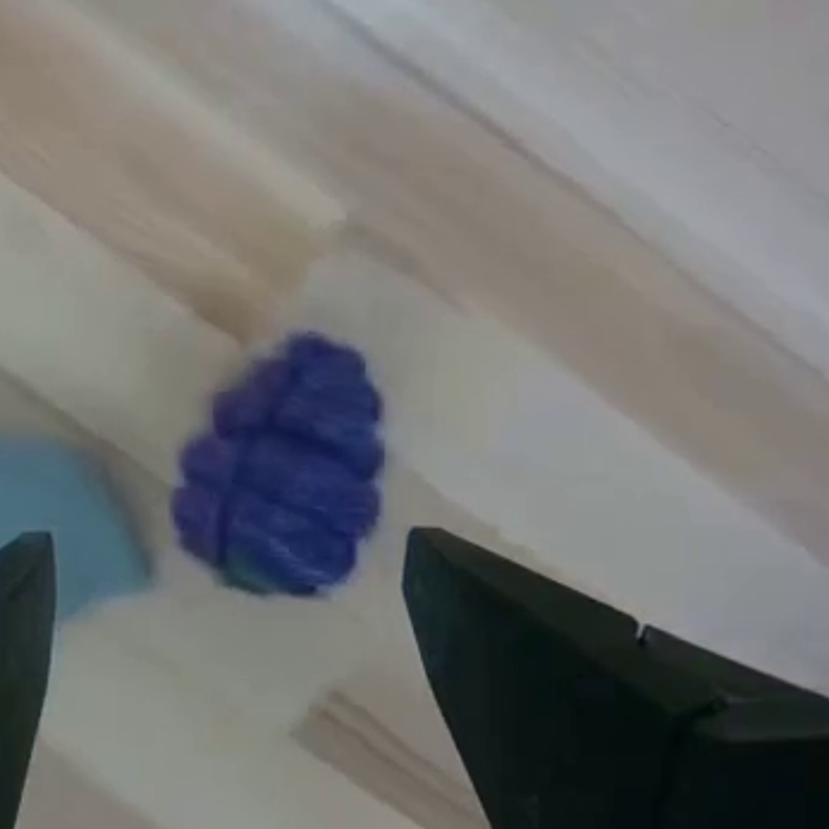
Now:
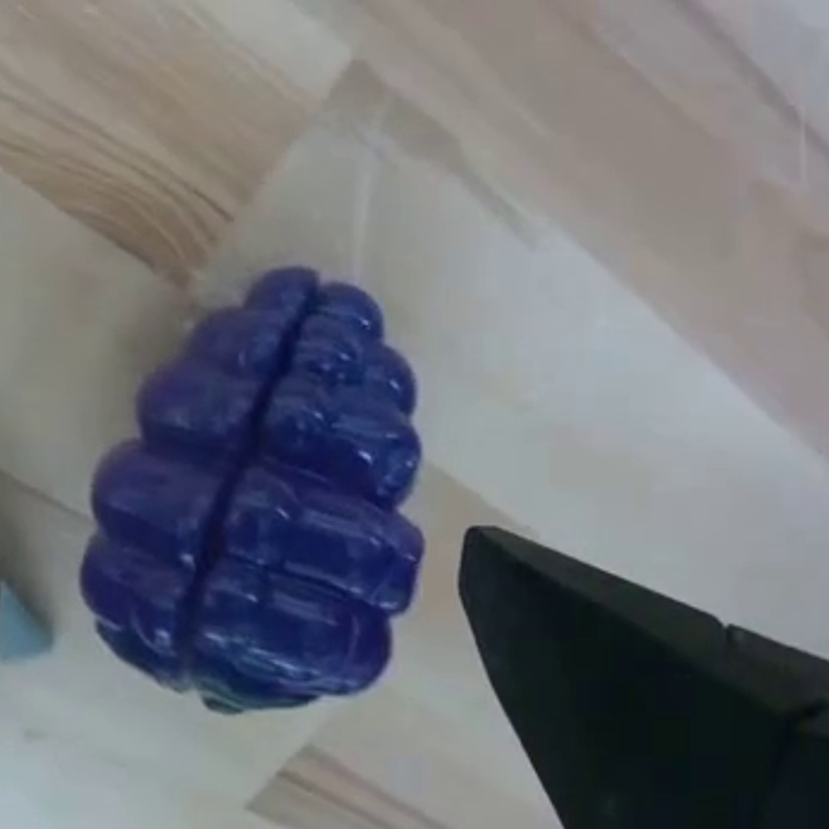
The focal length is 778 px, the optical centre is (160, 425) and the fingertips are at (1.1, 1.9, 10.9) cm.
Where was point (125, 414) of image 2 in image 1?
[204, 415]
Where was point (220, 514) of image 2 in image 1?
[254, 472]
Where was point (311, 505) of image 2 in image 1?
[309, 466]
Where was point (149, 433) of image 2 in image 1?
[216, 428]
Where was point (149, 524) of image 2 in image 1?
[213, 476]
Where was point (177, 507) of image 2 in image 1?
[230, 466]
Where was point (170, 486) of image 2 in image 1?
[226, 461]
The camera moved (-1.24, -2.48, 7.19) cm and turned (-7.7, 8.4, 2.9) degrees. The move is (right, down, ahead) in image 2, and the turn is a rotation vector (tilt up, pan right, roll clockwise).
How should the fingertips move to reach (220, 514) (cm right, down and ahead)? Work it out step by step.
Same point in image 1: (254, 472)
Lens distortion: small
Without the rotation = (254, 472) rotated by (7.7, -8.4, -2.9) degrees = (139, 365)
Parallax in y = 365 - 514 = -149 px
Pixels from centre = 365 - 425 = -60 px
Depth = (focal length × move down - pixels from centre × move ahead) / parallax = (778 × (-2.48) - (-60) × 7.19) / (-149) = (-1929.44 - (-431.4)) / (-149) = -1498.04 / (-149) = 10.1 cm
Right of the camera = (x - centre x) × depth / focal length = (220 - 160) × 10.1 / 778 = 0.8 cm
Down from the camera = (y - centre y) × depth / focal length = (514 - 425) × 10.1 / 778 = 1.2 cm
Offset = (right, down, depth) - fingertips = (0.8, 1.2, 10.1) - (1.1, 1.9, 10.9) = (-0.3, -0.7, -0.8) cm
Between the fingers? yes
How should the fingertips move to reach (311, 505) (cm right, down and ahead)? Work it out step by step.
Same point in image 1: (309, 466)
Lens distortion: small
Without the rotation = (309, 466) rotated by (7.7, -8.4, -2.9) degrees = (192, 357)
Parallax in y = 357 - 505 = -148 px
Pixels from centre = 357 - 425 = -68 px
Depth = (focal length × move down - pixels from centre × move ahead) / parallax = (778 × (-2.48) - (-68) × 7.19) / (-148) = (-1929.44 - (-488.92)) / (-148) = -1440.52 / (-148) = 9.7 cm
Right of the camera = (x - centre x) × depth / focal length = (311 - 160) × 9.7 / 778 = 1.9 cm
Down from the camera = (y - centre y) × depth / focal length = (505 - 425) × 9.7 / 778 = 1.0 cm
Offset = (right, down, depth) - fingertips = (1.9, 1.0, 9.7) - (1.1, 1.9, 10.9) = (0.8, -0.9, -1.2) cm
Between the fingers? maybe
